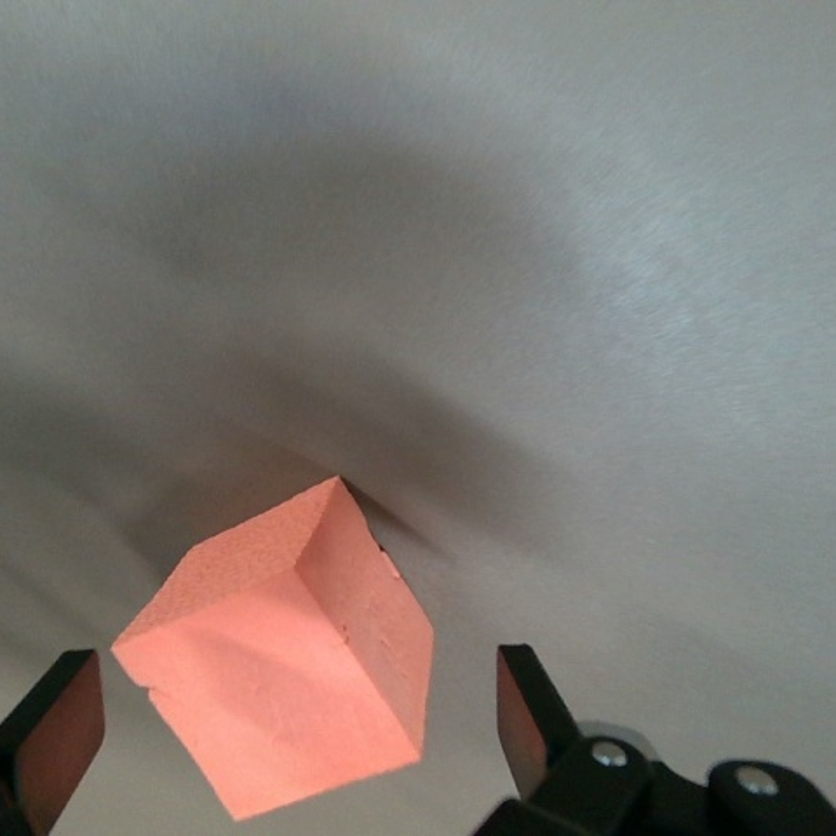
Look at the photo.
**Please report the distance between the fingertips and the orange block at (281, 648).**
It measures 7 millimetres.

